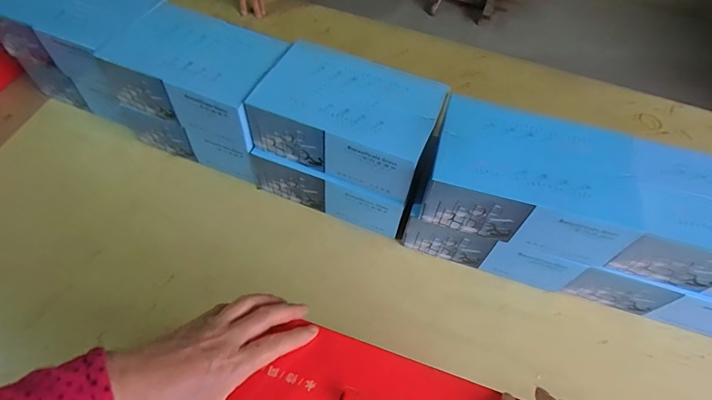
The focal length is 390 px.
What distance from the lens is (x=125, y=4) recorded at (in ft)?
2.490

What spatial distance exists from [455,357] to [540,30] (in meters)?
2.444

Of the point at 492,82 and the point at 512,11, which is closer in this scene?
the point at 492,82

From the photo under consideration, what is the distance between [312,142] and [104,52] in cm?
38.9

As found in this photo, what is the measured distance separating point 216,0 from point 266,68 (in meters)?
0.667

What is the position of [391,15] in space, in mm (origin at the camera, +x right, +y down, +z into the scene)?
(218, -1124, 2387)

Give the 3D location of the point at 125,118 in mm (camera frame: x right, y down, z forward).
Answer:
(-473, -168, 802)

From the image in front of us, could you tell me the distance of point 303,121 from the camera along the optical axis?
2.022 feet

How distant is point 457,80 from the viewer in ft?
3.483

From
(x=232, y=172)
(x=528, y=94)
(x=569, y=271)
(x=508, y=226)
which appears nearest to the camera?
(x=508, y=226)

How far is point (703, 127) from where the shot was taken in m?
0.952

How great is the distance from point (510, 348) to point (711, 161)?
0.437 metres

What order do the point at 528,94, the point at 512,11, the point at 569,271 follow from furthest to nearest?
the point at 512,11 > the point at 528,94 > the point at 569,271

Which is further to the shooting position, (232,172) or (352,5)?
(352,5)

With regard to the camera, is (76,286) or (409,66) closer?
(76,286)

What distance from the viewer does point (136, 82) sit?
672 millimetres

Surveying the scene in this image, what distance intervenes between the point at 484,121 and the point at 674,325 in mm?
510

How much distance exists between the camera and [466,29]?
2.334 m

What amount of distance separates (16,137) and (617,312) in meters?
1.246

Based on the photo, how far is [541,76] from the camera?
1.057 metres

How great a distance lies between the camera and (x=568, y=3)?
236.7cm

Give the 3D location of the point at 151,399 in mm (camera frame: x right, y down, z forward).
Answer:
(-155, 150, 295)

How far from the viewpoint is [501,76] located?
1.053 meters
